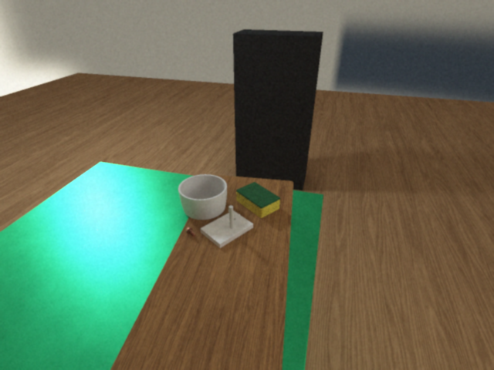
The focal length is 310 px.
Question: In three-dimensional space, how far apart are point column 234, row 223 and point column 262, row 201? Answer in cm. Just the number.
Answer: 9

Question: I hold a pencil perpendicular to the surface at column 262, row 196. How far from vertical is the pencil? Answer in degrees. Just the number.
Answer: 0

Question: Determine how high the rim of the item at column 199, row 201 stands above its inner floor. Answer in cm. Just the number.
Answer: 6

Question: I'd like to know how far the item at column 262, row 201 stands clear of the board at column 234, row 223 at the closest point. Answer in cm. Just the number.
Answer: 4

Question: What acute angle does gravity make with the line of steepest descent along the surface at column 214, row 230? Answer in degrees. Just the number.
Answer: 90

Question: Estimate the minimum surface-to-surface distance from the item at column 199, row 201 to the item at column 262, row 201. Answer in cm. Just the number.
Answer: 3

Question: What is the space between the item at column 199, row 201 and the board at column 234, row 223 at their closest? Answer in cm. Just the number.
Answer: 2

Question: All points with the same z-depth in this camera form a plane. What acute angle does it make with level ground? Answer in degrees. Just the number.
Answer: 58

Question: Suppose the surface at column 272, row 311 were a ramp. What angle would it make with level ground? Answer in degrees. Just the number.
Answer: 0

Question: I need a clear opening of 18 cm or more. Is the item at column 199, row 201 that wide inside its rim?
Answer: Nope

